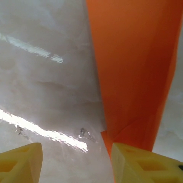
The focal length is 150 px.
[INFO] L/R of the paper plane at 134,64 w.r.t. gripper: Right.
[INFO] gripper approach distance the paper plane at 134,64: 4 cm.
